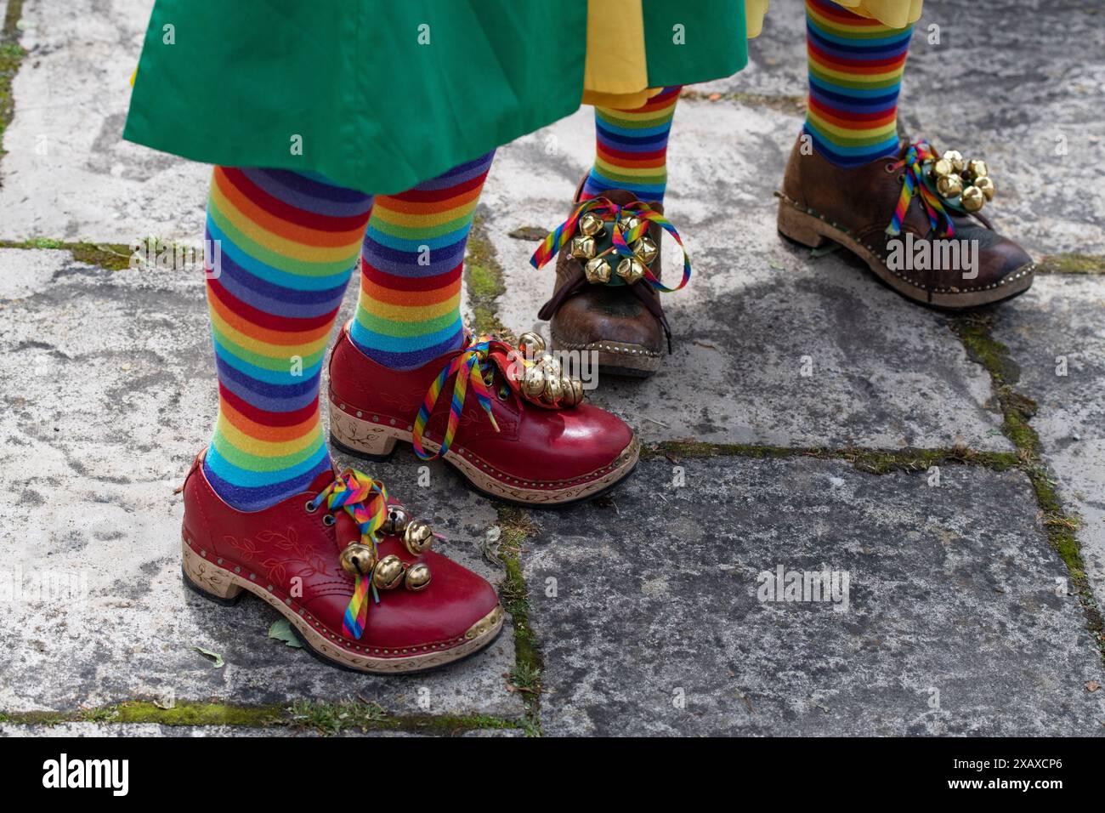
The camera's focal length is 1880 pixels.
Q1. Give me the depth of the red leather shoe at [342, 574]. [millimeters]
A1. Approximately 1420 millimeters.

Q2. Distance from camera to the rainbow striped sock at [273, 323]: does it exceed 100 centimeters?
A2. Yes.

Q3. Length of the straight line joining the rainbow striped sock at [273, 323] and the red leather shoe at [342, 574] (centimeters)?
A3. Approximately 21.1 centimeters.

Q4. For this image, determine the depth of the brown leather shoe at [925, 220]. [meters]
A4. Approximately 1.862 meters.

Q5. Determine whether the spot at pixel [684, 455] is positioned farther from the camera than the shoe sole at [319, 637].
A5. Yes.

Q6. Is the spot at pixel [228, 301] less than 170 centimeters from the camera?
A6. Yes.

